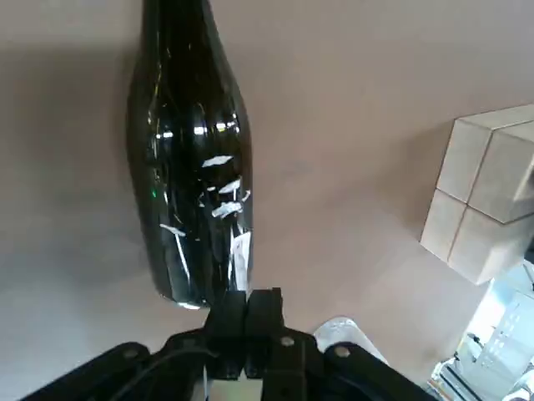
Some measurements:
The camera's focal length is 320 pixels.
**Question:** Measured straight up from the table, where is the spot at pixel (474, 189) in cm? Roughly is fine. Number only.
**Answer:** 5

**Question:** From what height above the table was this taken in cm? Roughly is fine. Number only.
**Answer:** 26

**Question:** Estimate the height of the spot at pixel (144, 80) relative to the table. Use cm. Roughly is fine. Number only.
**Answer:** 5

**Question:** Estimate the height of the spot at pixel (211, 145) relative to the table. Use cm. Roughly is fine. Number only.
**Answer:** 8

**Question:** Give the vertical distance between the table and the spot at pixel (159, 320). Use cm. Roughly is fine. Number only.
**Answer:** 0

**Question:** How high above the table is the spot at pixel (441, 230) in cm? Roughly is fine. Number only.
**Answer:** 3

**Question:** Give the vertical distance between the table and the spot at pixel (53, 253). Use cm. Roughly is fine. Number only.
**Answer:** 0

